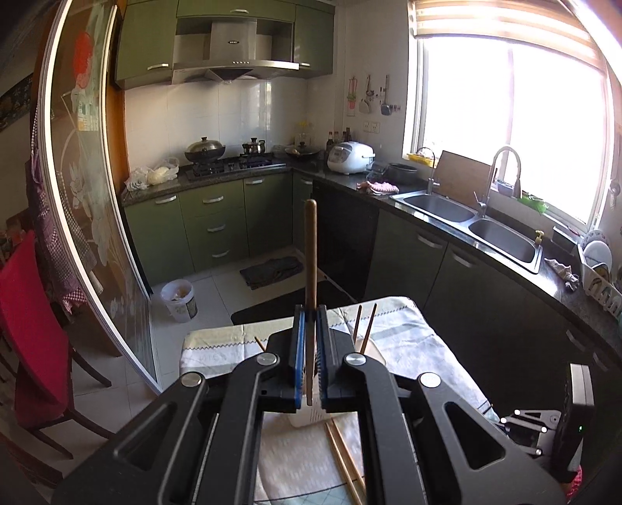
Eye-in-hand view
The distance from the camera to point <495, 201> is 1.03 metres.
Of point <353, 319> and point <157, 147>, the one farther from the camera is point <157, 147>.
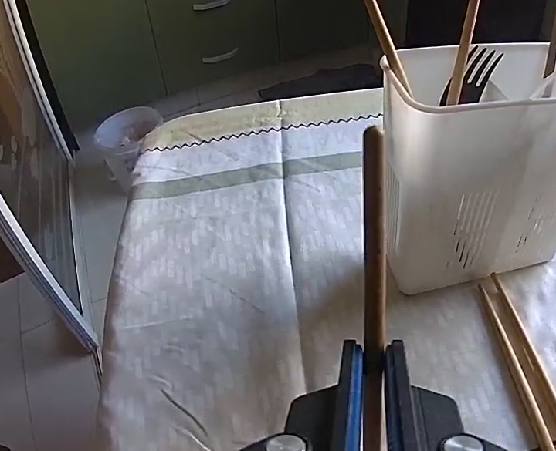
The distance from the camera to point <103, 421> is 0.28 metres.
Of point <29, 275> and point <391, 97>, the one farther from the camera is point <29, 275>.
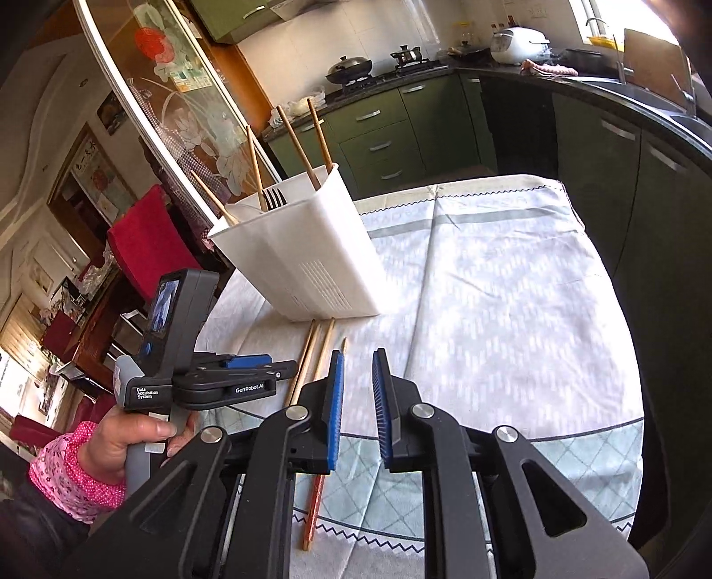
The distance from the camera to point <502, 421> is 0.18 metres.
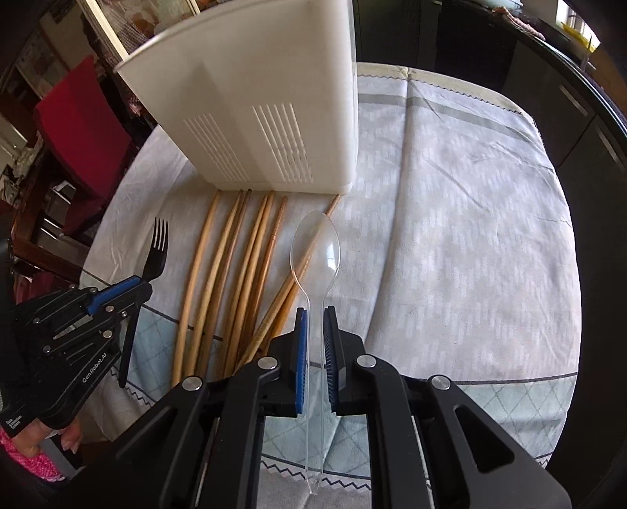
The distance from the camera to point <412, 127> is 0.21 metres.
